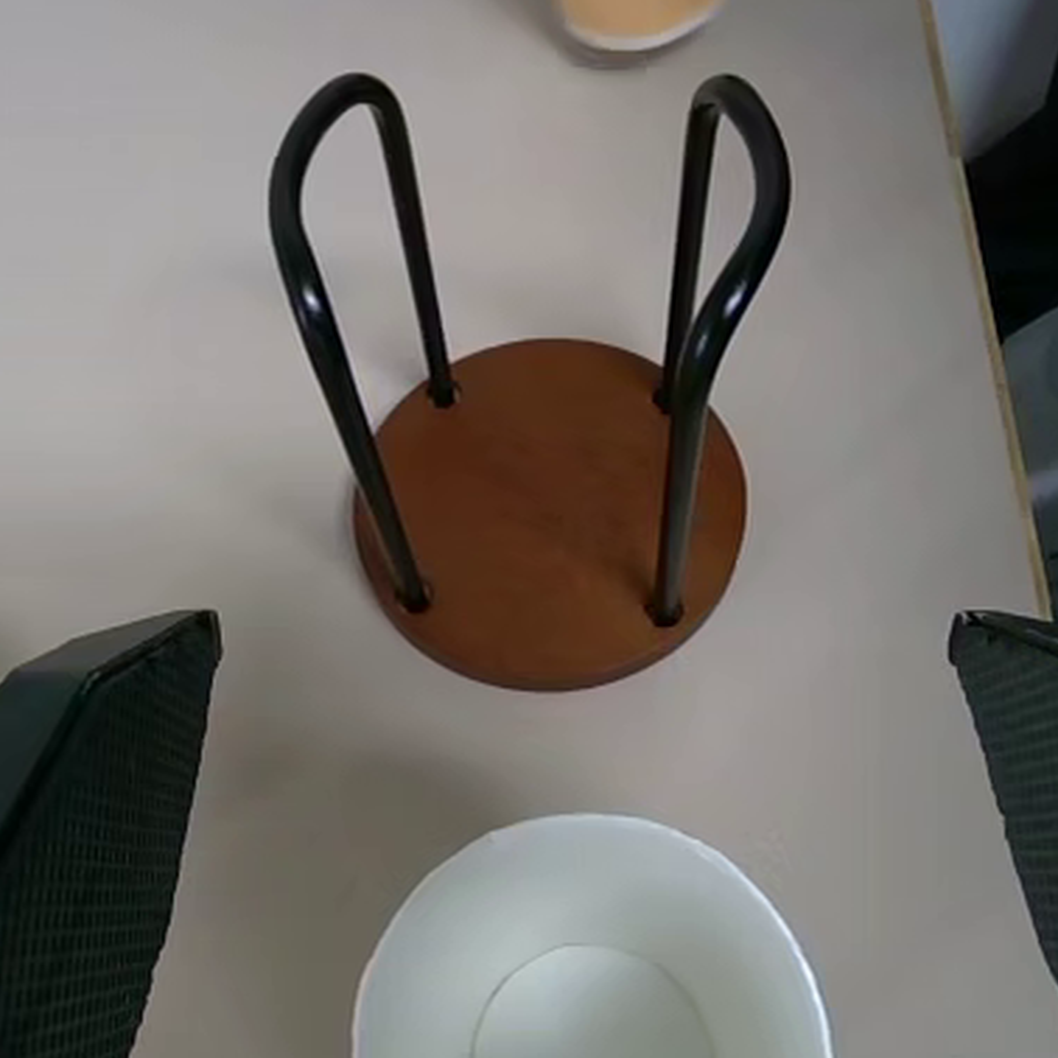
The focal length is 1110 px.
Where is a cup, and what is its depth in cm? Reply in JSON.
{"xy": [594, 1051], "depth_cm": 23.6}
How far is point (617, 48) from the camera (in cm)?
36.5
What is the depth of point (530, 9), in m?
0.383
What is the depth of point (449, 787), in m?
0.274
